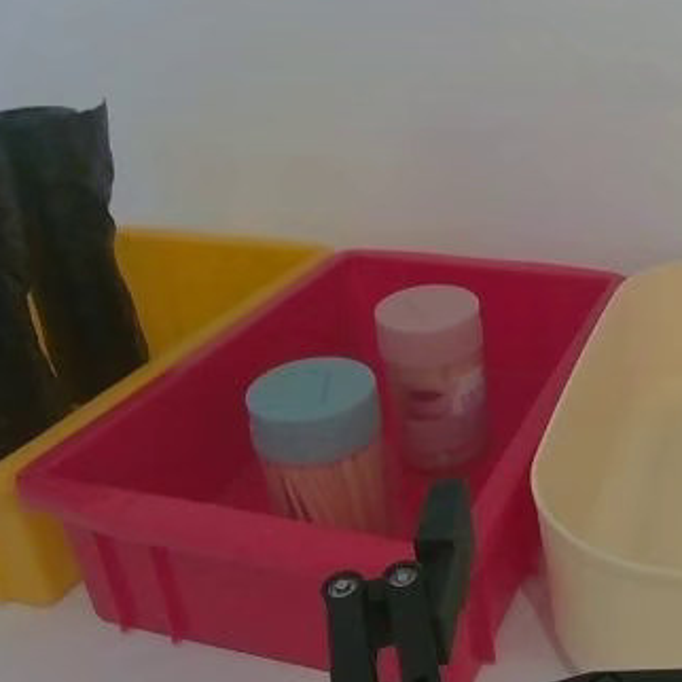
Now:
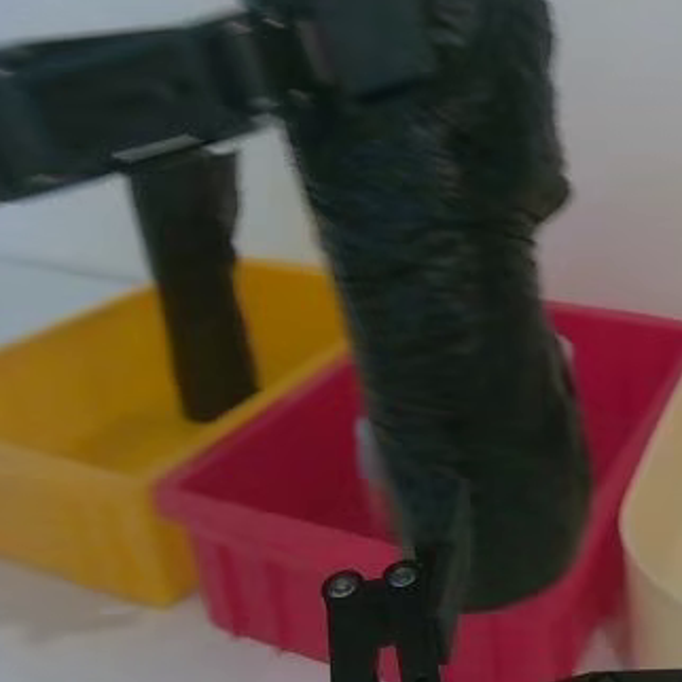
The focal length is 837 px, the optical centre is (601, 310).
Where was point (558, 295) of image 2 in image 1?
[459, 248]
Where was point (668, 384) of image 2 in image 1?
[580, 335]
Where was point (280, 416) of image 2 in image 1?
[165, 391]
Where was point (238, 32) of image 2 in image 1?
moved
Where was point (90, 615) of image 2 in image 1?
out of view
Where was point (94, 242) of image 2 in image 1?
out of view
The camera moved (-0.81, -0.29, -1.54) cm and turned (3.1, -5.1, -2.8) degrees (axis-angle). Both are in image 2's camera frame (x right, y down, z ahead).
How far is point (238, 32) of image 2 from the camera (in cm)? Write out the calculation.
Same point in image 1: it moved, so can't triangulate
Depth ≈ 14.1 cm
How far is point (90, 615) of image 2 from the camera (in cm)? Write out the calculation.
Same point in image 1: out of view, so can't triangulate
Depth ≈ 35.4 cm
